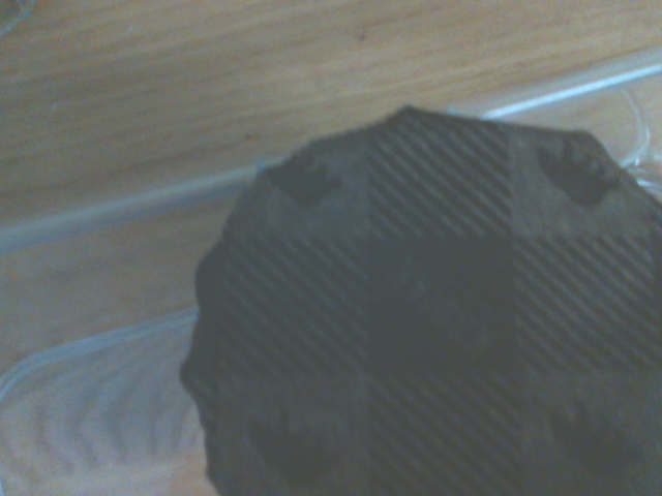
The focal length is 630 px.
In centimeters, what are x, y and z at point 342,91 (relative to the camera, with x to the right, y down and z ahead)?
(0.4, -5.2, 21.7)

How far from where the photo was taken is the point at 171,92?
0.21 metres

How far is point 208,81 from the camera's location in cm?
21.4

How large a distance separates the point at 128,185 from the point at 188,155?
2.2 cm

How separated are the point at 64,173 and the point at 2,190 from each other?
0.02 meters

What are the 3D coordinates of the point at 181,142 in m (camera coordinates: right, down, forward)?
(-0.050, -0.033, 0.210)

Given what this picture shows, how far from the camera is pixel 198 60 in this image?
0.21 meters

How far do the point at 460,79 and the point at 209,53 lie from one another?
88mm

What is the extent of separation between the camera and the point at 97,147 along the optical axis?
20.7 cm

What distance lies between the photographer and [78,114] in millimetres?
209

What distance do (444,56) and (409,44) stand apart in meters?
0.01

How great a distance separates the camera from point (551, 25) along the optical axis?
229 millimetres

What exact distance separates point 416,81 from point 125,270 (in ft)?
0.39

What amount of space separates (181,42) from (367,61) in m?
0.06

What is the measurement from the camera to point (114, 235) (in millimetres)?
205

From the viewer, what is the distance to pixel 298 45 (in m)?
0.22

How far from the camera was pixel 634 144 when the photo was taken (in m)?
0.22

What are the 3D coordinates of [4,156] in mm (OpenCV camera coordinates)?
(-106, -28, 205)
